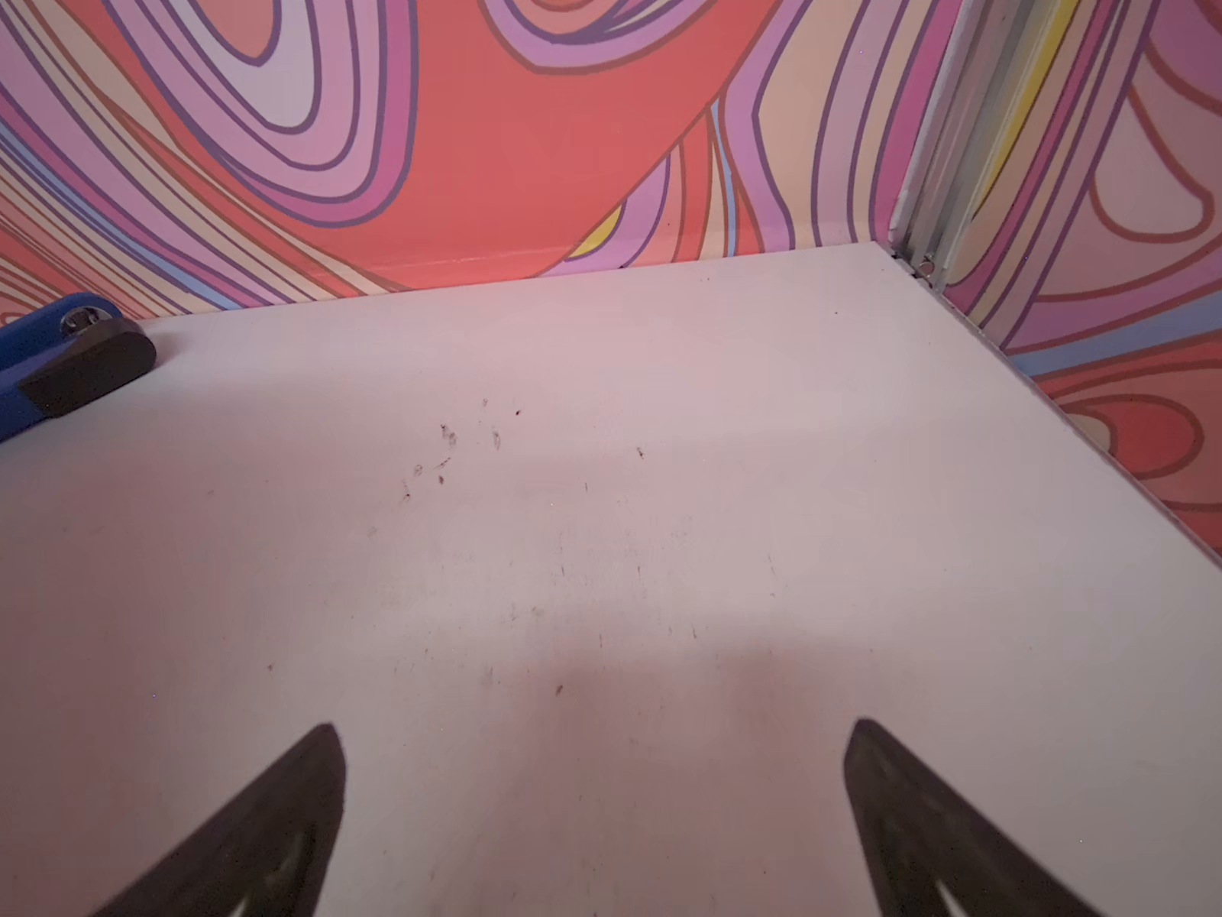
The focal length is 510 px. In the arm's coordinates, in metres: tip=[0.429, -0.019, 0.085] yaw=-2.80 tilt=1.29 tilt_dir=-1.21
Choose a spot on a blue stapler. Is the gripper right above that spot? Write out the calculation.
Blue stapler: at (70, 351)
Going straight down, the gripper lands at: (611, 856)
Gap right in the image ≈ -0.318 m
Gap up in the image ≈ 0.224 m
Image right, in the arm's axes = (cos(yaw), sin(yaw)) = (cos(-2.80), sin(-2.80)) = (-0.942, -0.335)
Image up, in the arm's axes = (-sin(yaw), cos(yaw)) = (0.335, -0.942)
Move = gap right × image right + gap up × image up = -0.318 × (-0.942, -0.335) + 0.224 × (0.335, -0.942) = (0.375, -0.104) m
Target = tip + move = (0.429, -0.019) + (0.375, -0.104) = (0.804, -0.123) m
Distance to move = √(0.375² + (-0.104)²) = 0.389 m
Lined up (within 0.02 m)? 0.389 ≥ 0.02, so no
